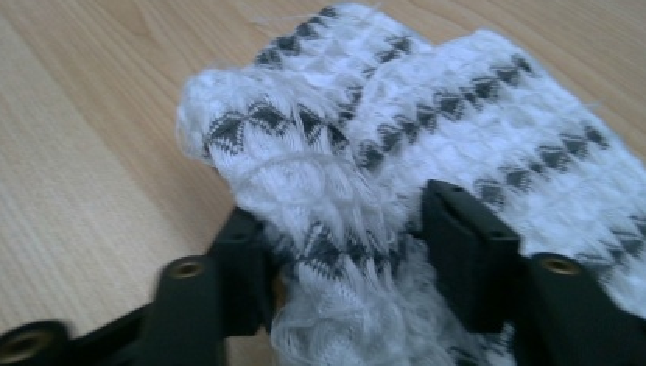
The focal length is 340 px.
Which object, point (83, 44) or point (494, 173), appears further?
point (83, 44)

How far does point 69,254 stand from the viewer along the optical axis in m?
0.10

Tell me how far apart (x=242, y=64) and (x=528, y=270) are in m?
0.12

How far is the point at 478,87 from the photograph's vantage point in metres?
0.12

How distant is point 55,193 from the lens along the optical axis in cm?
11.1

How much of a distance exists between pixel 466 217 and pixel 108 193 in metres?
0.11

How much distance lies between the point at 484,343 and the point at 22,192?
0.479 ft

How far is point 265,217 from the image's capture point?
8.0 cm

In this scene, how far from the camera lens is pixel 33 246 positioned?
10.4 centimetres

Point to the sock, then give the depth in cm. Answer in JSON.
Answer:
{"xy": [463, 112], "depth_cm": 11.3}

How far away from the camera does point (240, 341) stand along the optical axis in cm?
8.3

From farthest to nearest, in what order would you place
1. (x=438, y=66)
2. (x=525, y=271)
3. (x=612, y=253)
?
(x=438, y=66) → (x=612, y=253) → (x=525, y=271)

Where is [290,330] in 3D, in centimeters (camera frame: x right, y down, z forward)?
(-0.7, 3.4, 7.7)

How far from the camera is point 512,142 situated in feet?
0.36

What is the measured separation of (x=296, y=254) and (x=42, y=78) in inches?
5.06

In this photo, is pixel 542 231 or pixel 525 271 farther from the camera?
pixel 542 231

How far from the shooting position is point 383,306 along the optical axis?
0.08 metres

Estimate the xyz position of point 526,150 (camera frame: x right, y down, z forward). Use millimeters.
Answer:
(65, -10, 107)
